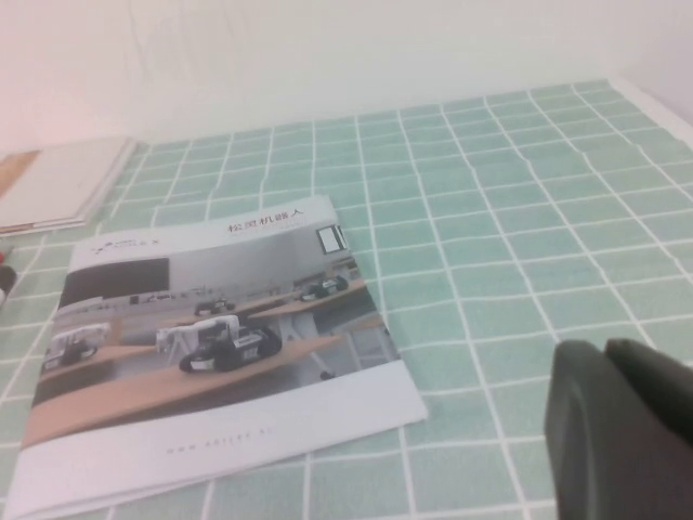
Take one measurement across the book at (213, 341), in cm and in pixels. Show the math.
Actual size ≈ 20.8 cm
Endpoints: (37, 388), (371, 299)
Size in the image = sqrt((371 - 37)^2 + (388 - 299)^2) = 346 px
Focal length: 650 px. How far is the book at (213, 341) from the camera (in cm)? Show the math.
Distance from the camera = focal length * actual size / size in the image = 650 * 20.8 / 346 = 39.1 cm
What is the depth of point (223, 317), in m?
0.431
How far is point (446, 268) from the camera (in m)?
0.451
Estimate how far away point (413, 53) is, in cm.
71.0
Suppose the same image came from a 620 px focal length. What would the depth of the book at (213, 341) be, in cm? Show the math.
Distance from the camera = focal length * actual size / size in the image = 620 * 20.8 / 346 = 37.3 cm
